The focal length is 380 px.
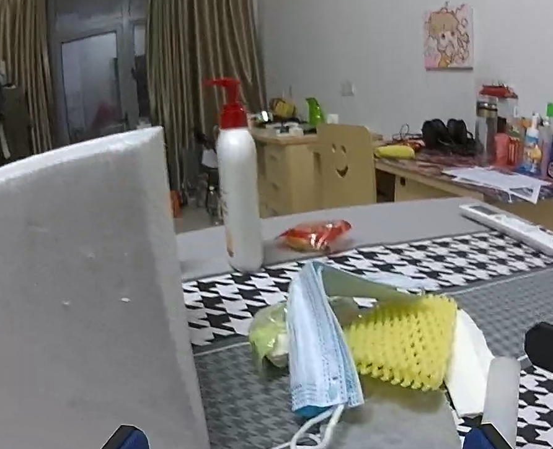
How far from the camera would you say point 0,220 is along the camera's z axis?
0.108 metres

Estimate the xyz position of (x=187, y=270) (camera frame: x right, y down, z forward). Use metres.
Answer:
(-0.099, 0.049, 0.415)

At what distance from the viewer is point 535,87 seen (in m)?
1.066

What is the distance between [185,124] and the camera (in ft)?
11.878

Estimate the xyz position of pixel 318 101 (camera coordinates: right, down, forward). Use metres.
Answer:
(0.290, -0.915, 2.694)

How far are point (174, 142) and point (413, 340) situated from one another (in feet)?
12.095

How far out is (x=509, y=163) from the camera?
1.114 meters

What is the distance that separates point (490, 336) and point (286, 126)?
6.066 ft

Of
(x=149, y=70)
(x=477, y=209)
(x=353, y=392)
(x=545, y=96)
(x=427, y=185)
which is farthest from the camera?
(x=149, y=70)

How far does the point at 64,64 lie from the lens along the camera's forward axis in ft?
10.531

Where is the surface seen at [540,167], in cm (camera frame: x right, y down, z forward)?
(82.6, -23.5, 101.4)

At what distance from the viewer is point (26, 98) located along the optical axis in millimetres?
2980

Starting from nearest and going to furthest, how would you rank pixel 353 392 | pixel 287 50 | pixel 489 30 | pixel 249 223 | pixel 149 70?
pixel 353 392 → pixel 249 223 → pixel 489 30 → pixel 287 50 → pixel 149 70

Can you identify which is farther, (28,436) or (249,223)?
(249,223)

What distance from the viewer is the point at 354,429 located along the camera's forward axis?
0.612ft

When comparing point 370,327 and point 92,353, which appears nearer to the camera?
point 92,353

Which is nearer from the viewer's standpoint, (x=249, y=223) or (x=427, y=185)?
(x=249, y=223)

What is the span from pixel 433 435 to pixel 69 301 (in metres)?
0.189

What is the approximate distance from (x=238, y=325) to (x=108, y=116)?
382.0 cm

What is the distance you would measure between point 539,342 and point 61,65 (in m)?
4.199

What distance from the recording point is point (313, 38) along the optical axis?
2594 mm

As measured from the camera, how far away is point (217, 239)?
1.642 ft

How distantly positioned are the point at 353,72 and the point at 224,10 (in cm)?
203.6
